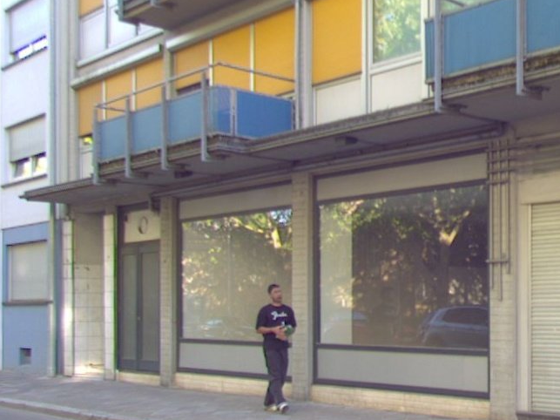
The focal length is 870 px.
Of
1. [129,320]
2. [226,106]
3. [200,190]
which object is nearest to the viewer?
[226,106]

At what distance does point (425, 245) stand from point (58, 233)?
26.4ft

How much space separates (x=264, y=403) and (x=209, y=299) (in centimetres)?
506

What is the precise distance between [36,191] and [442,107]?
1406 centimetres

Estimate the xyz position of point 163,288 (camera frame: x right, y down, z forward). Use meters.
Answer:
(-2.06, 1.41, 16.68)

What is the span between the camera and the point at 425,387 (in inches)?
442

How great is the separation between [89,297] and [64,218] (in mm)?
1713

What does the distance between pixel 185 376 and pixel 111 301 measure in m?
2.89

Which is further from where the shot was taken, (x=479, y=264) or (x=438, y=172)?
(x=479, y=264)

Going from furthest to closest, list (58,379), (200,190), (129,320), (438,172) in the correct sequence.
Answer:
1. (58,379)
2. (129,320)
3. (200,190)
4. (438,172)

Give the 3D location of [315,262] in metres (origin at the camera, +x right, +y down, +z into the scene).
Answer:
(0.55, 0.77, 13.31)

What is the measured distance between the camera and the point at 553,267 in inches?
382

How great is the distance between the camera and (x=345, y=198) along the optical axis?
505 inches

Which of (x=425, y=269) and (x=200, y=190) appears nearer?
(x=200, y=190)

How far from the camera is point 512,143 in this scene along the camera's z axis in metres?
10.2

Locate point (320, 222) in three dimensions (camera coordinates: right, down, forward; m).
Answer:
(0.64, 0.19, 13.40)

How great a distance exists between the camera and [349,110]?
508 inches

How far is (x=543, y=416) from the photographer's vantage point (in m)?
9.57

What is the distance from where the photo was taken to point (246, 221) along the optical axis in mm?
16077

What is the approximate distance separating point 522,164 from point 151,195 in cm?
857

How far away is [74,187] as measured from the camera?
1754cm

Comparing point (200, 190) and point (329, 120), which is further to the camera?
point (200, 190)

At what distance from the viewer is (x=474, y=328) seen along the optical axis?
2125 cm
